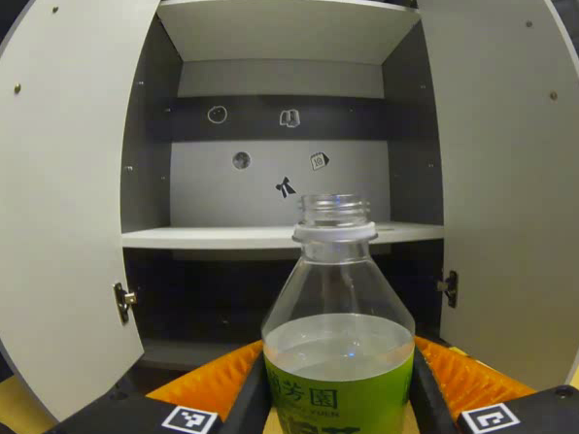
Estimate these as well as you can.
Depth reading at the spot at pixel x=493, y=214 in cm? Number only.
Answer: 30.2
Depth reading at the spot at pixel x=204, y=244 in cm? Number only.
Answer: 39.7
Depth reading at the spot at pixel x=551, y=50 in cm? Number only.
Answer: 16.9
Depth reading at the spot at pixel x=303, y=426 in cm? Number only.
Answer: 10.0
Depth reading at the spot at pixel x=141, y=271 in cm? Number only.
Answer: 45.4
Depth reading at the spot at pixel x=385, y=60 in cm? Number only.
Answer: 64.5
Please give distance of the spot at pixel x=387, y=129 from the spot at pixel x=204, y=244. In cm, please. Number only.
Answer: 52.0
